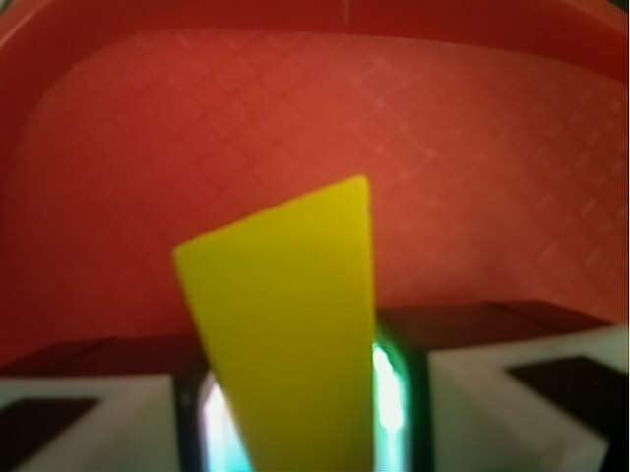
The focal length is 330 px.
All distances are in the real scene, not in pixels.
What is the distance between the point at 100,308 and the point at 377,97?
77 mm

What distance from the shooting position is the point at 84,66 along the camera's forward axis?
0.08 metres

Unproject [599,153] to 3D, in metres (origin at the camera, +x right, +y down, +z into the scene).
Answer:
(0.073, -0.021, 0.072)

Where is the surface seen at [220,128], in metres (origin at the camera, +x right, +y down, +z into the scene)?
(-0.018, -0.026, 0.073)

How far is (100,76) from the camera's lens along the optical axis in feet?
0.25

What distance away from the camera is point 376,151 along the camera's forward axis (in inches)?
2.84

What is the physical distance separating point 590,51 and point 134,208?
0.12 metres

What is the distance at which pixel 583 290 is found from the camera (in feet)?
0.22

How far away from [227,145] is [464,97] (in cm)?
5.6

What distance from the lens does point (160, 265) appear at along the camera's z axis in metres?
0.07

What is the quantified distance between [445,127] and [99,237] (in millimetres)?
82

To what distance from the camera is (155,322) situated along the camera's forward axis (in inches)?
2.67

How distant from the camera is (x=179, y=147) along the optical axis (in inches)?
2.86

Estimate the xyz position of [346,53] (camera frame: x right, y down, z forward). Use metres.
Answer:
(0.011, -0.044, 0.075)

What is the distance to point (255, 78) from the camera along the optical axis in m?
0.07

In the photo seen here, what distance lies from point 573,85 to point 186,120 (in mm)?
96

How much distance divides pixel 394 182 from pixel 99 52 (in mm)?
79

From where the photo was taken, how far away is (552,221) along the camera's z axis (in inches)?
2.73
